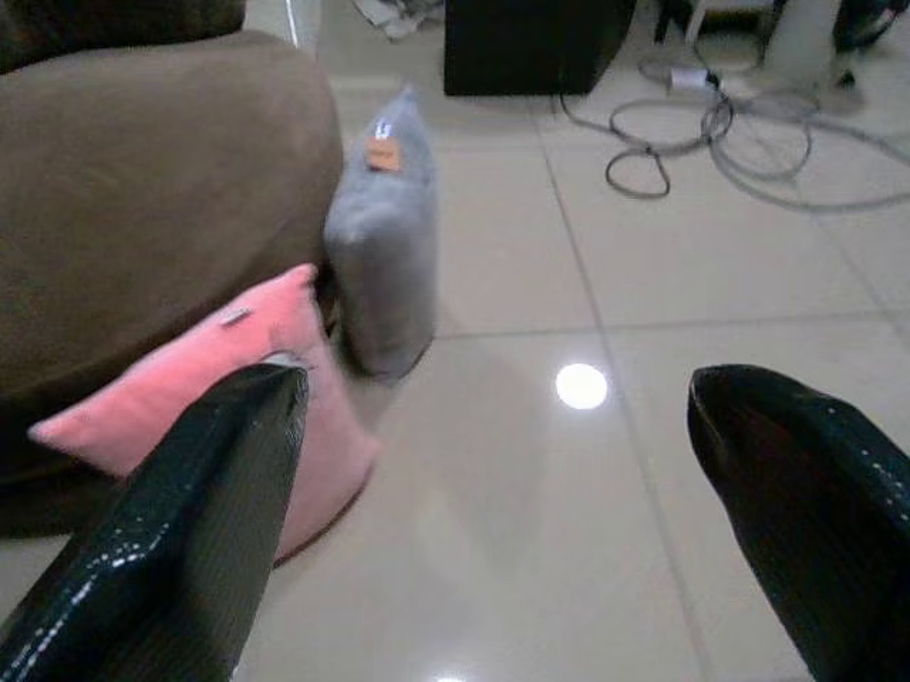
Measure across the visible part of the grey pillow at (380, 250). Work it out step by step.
Real size ≈ 40.0 cm
Endpoints: (380, 110), (380, 378)
Apparent size = 378 - 110 = 268 px
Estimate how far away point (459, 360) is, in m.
0.96
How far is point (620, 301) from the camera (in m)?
1.05
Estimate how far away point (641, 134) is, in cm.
137.8
